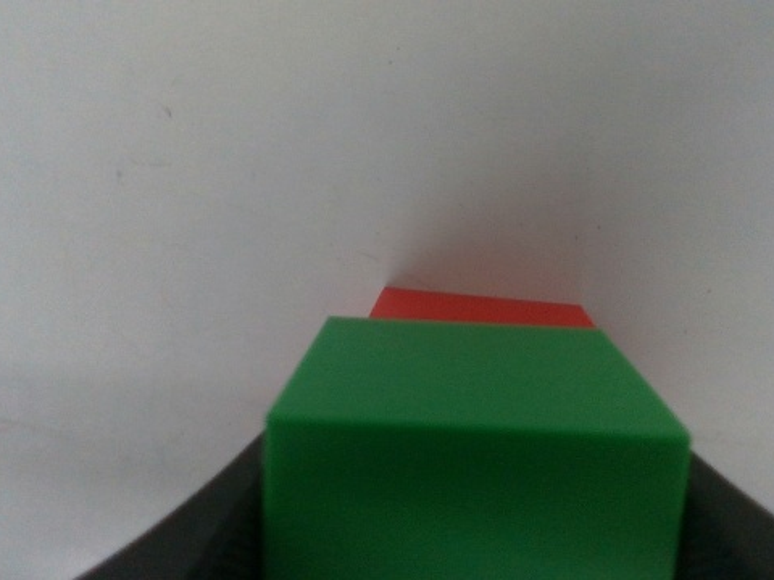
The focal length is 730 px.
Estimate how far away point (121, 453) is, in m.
0.188
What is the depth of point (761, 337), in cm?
17.5
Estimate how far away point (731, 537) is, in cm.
8.4
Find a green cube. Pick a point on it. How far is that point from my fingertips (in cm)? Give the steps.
Where the fingertips would meet: pixel (455, 489), depth ≈ 11.9 cm
Green cube: pixel (476, 456), depth ≈ 8.1 cm
Forward = object depth - fingertip depth = 8.1 - 11.9 = -3.8 cm
Right of the fingertips ≈ 0.0 cm
Down from the fingertips ≈ -1.4 cm
Total distance = sqrt(forward^2 + right^2 + down^2) = sqrt((-3.8)^2 + 0.0^2 + (-1.4)^2) = 4.0 cm
